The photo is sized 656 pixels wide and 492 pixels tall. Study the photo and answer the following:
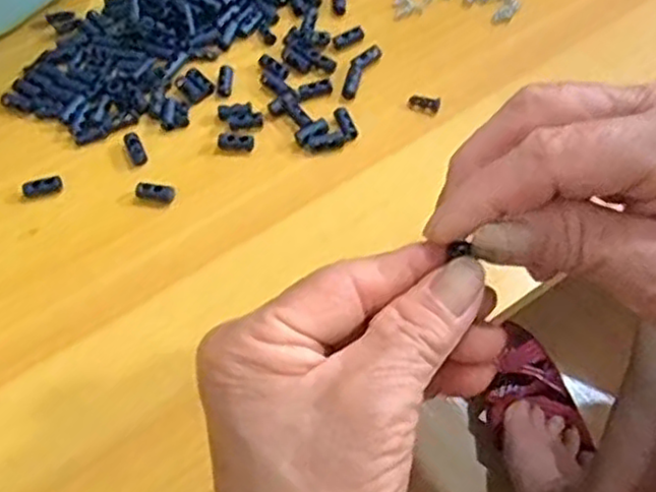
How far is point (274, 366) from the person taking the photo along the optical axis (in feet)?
0.69

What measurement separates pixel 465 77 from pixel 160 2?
0.18 meters

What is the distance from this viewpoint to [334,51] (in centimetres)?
40.4

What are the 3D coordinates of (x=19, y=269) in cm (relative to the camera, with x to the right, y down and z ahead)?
(-14.7, 1.1, 35.0)

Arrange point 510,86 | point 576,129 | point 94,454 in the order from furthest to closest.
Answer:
point 510,86, point 94,454, point 576,129

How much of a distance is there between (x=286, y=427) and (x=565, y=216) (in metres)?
0.10

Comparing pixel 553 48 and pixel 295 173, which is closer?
pixel 295 173

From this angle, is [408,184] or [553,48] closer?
[408,184]

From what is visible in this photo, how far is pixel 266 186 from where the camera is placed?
363mm

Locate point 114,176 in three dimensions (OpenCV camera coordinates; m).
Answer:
(-0.111, -0.036, 0.374)

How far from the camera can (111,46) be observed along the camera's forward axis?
412mm

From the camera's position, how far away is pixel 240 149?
14.76 inches

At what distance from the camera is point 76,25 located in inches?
16.76

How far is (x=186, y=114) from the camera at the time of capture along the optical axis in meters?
0.39

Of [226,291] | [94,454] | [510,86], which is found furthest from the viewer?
[510,86]

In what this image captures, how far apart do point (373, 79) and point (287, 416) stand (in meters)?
0.24

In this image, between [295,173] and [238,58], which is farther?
[238,58]

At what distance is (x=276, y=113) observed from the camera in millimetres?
386

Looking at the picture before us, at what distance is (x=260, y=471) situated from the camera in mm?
196

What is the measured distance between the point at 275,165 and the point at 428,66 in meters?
0.11

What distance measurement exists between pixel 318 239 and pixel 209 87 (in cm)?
11.5

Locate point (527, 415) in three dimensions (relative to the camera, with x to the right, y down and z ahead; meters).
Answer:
(0.205, 0.174, 0.751)

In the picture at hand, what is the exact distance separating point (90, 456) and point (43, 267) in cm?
9.7
